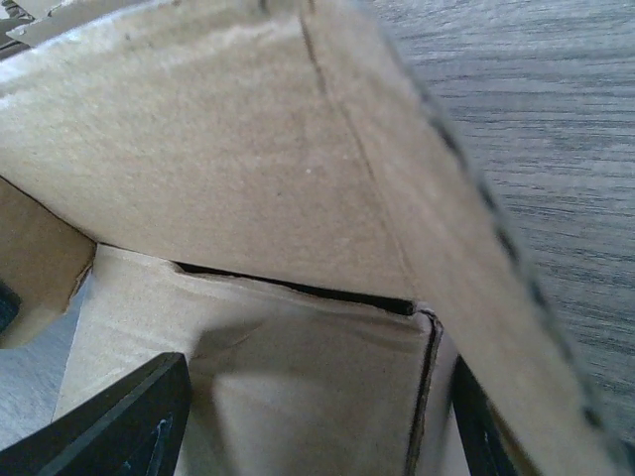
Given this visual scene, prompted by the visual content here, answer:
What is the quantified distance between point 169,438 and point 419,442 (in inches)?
2.09

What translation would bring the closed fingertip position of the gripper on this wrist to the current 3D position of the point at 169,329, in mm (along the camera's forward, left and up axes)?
(6, 40, 10)

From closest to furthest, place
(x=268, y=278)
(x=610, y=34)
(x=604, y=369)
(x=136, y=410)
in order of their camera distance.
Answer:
(x=136, y=410)
(x=268, y=278)
(x=604, y=369)
(x=610, y=34)

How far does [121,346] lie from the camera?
0.352 ft

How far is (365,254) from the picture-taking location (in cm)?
7.0

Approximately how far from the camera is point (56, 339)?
0.289m

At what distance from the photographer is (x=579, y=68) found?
6.58 inches

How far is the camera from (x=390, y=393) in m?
0.073

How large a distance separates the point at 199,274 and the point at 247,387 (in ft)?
0.110

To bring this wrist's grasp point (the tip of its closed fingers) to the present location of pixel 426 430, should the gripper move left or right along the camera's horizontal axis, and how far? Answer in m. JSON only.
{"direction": "right", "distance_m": 0.019}

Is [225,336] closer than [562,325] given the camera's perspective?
Yes

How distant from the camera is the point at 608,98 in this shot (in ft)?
0.523

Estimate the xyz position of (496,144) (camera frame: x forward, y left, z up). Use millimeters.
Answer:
(176, -83, 43)

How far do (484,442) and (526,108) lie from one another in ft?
0.495

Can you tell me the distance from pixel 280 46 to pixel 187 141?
0.027 m

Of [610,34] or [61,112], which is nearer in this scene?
[61,112]

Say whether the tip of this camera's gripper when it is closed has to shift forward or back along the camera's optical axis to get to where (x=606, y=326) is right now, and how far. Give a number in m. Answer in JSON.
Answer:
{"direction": "forward", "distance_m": 0.046}

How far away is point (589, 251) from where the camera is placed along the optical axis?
14.9cm

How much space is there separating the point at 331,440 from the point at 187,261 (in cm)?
5.7

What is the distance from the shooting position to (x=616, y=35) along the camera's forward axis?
16.4 cm

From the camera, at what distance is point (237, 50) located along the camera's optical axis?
0.152 feet

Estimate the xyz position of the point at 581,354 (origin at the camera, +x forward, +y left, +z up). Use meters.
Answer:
(0.142, -0.099, -0.043)

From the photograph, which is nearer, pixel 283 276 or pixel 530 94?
pixel 283 276

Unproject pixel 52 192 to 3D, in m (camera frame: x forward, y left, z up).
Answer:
(0.096, 0.066, 0.011)

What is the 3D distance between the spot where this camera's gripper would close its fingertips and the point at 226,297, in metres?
0.031

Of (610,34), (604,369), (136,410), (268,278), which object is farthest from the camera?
(610,34)
